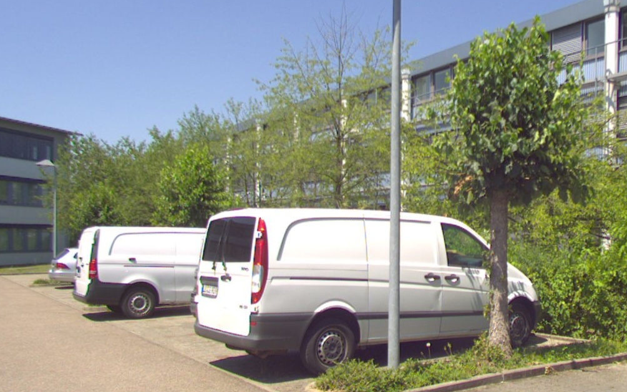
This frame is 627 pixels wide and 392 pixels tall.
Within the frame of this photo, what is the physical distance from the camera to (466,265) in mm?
8176

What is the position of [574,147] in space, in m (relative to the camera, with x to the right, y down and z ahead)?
(2.93, -0.54, 6.71)

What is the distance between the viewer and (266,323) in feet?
21.2

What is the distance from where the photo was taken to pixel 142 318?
13.2 m

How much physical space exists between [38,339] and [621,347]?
9112mm

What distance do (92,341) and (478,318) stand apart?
20.4 feet

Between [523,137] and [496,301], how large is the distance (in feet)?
5.99

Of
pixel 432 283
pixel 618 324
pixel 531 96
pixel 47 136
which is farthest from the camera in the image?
pixel 47 136

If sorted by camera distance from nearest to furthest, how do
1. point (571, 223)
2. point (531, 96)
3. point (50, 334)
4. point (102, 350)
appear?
point (531, 96) → point (102, 350) → point (50, 334) → point (571, 223)

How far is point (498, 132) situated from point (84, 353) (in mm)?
6523

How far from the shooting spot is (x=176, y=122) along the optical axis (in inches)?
1478

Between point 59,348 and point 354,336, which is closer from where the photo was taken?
point 354,336

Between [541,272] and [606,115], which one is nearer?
[541,272]

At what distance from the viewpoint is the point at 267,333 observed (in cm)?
657

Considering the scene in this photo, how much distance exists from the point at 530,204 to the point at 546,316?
3396 millimetres

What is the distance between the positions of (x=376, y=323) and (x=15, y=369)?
15.1 ft

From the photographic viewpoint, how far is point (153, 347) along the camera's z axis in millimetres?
9598

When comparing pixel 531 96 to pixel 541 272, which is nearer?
pixel 531 96

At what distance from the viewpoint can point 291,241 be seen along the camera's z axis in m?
6.84

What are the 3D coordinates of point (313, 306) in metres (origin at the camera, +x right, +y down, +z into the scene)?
(0.02, 1.18, 6.80)

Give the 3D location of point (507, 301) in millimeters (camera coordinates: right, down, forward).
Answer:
(2232, 1169, 6857)

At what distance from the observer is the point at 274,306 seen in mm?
6621

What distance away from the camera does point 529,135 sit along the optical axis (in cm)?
682
